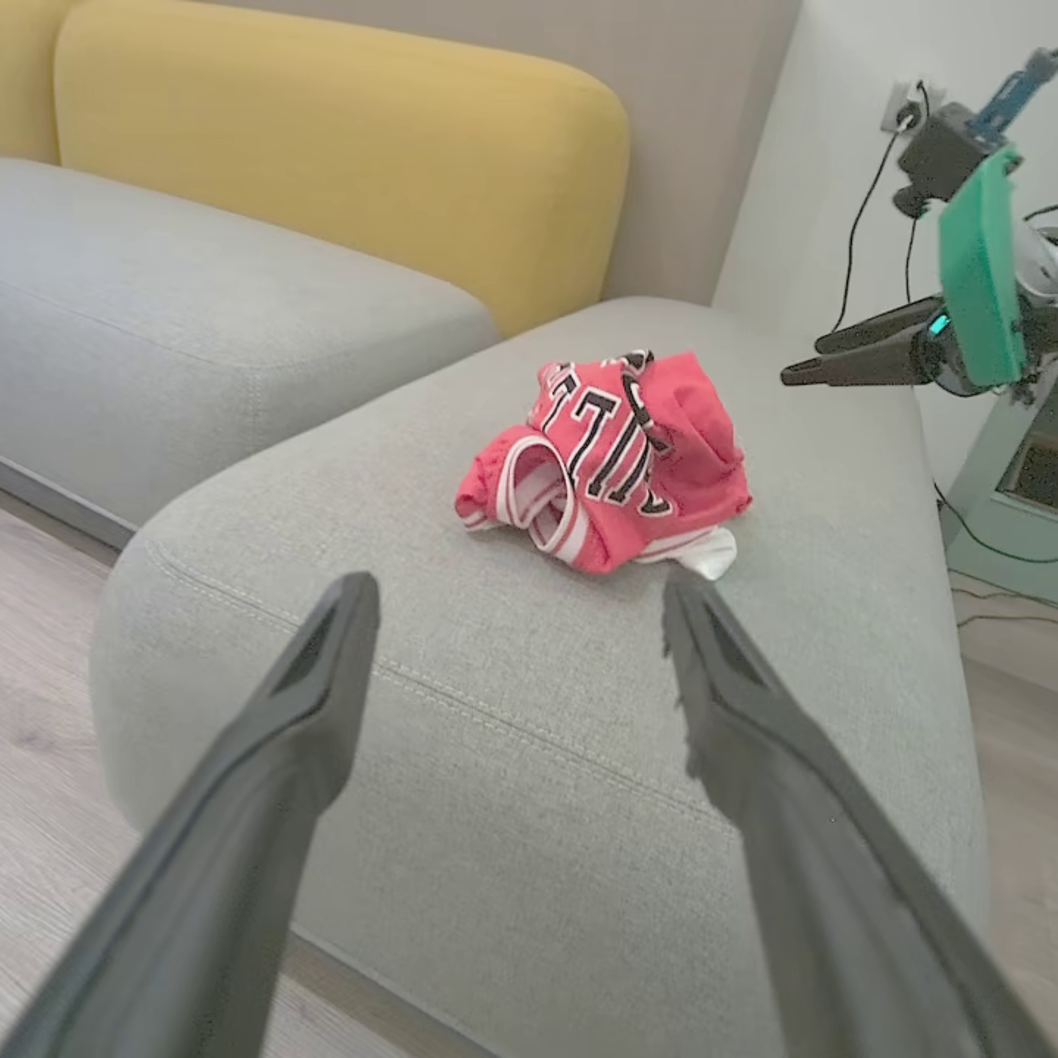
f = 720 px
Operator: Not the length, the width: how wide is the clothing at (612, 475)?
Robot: 6.4 inches
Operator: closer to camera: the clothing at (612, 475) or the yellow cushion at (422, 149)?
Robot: The clothing
